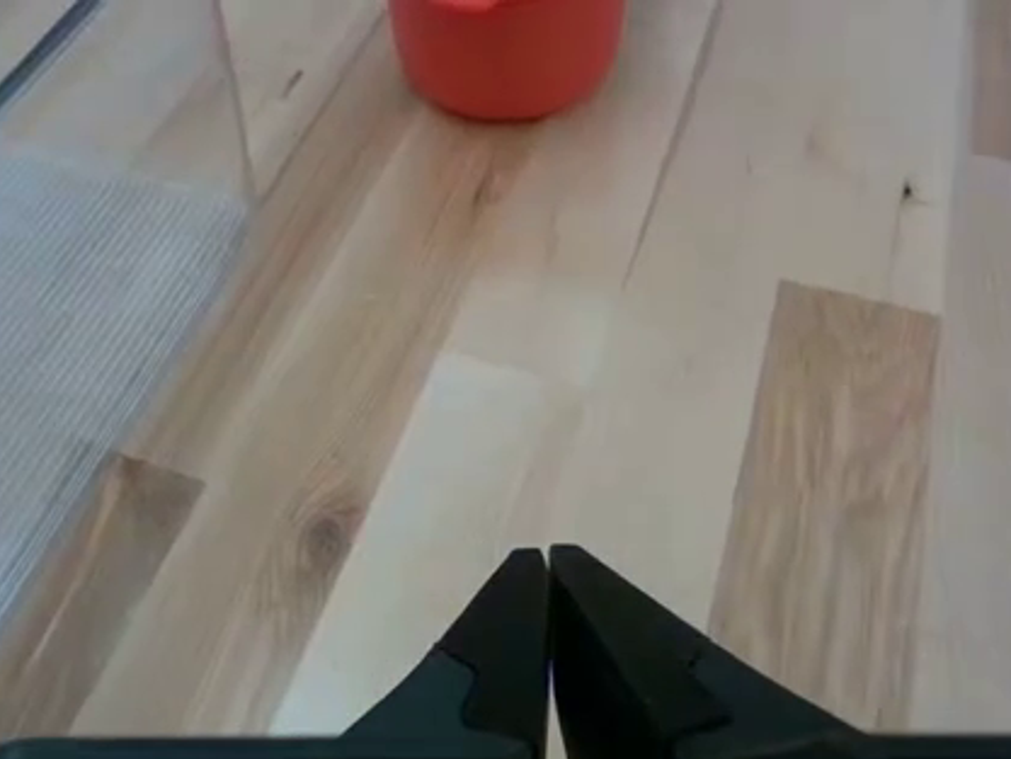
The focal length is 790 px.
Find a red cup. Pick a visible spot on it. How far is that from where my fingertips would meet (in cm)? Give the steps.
Where the fingertips would meet: pixel (543, 582), depth: about 11.0 cm
Red cup: pixel (507, 59), depth: about 23.7 cm
Forward = object depth - fingertip depth = 23.7 - 11.0 = 12.7 cm
Right of the fingertips: about 0.1 cm
Down from the fingertips: about -13.6 cm
Distance = sqrt(forward^2 + right^2 + down^2) = sqrt(12.7^2 + 0.1^2 + (-13.6)^2) = 18.6 cm
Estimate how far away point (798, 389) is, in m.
0.211
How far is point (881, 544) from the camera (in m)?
0.189
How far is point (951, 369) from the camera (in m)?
0.213
